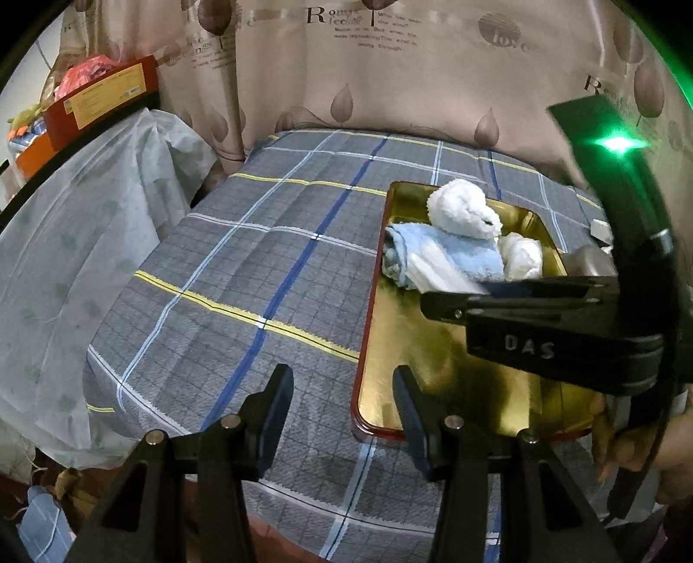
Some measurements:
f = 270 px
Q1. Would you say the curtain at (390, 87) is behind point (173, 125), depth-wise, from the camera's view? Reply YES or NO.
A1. NO

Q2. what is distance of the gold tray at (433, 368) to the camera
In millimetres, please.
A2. 182

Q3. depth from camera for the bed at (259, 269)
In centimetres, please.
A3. 24.4

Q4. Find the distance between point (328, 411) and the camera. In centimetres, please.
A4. 16.7

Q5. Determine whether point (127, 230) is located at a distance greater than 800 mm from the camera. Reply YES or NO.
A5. NO

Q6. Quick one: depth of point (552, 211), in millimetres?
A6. 315

